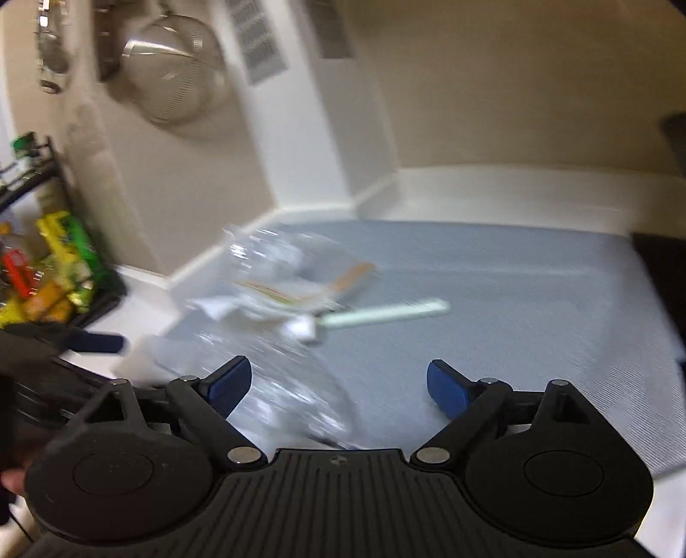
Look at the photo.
how far away is the point at <517, 399> from the point at <461, 118>
(in mm) Number only. 452
What's the distance to the point at <353, 192> from the camera position in mm? Number only. 443
Tell me the distance between the point at <509, 65> and the point at <353, 192>. (in mm) Number only. 300
Depth reading at the point at <461, 118> in mm? Number only. 406
Tell me the distance from the viewpoint to the point at <509, 65>. (in mm) Number only. 315
Is the point at <139, 248> or is the point at <313, 305> the farther one from the camera? point at <139, 248>
